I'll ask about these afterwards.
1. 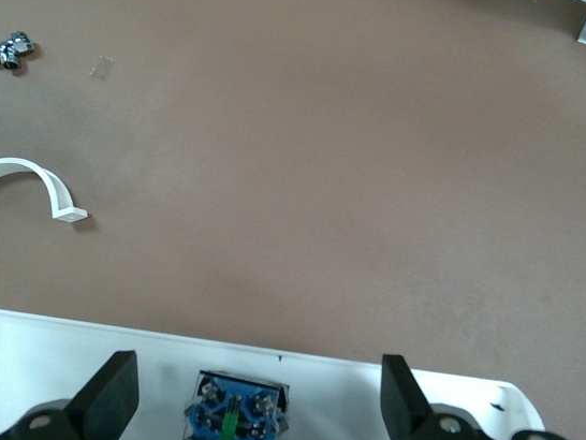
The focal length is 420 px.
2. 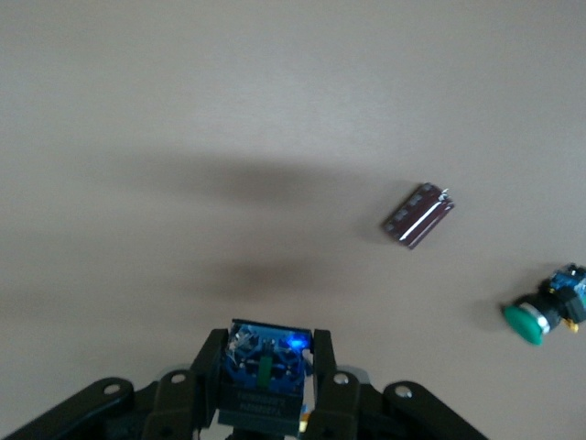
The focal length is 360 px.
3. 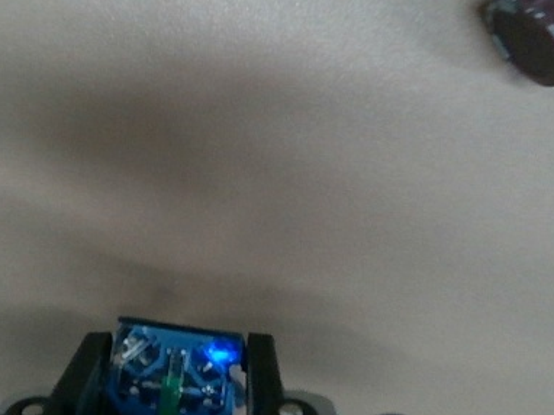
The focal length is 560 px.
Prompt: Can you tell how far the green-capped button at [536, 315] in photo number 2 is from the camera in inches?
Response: Roughly 12 inches

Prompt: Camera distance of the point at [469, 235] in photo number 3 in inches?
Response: Roughly 7 inches

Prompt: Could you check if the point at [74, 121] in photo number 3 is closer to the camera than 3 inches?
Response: Nope

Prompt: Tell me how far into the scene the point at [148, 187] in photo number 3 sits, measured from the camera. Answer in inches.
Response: Roughly 7 inches

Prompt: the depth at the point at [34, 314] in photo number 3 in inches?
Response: Roughly 7 inches

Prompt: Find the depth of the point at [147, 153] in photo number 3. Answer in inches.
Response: Roughly 7 inches

